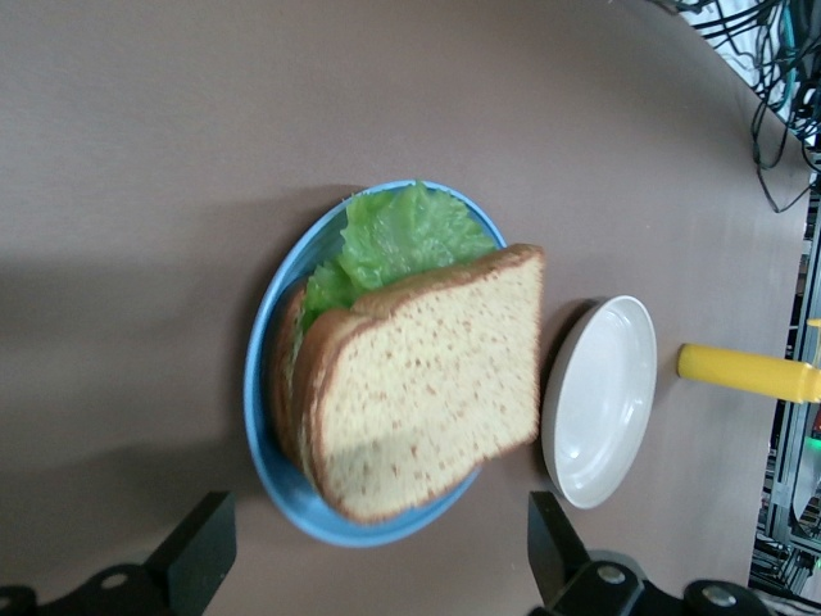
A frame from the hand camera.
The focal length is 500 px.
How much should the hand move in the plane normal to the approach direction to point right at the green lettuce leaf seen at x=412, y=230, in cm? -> 0.9 centimetres to the right / 9.6 centimetres up
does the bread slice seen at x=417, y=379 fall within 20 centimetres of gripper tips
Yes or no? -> yes
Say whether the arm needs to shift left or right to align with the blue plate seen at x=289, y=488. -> left
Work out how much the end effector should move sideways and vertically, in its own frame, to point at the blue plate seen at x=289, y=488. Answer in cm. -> 5.3 centimetres to the left / 3.2 centimetres down
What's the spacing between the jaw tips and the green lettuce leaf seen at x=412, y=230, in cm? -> 13.3 centimetres
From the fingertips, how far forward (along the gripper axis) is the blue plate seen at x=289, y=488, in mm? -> 81 millimetres
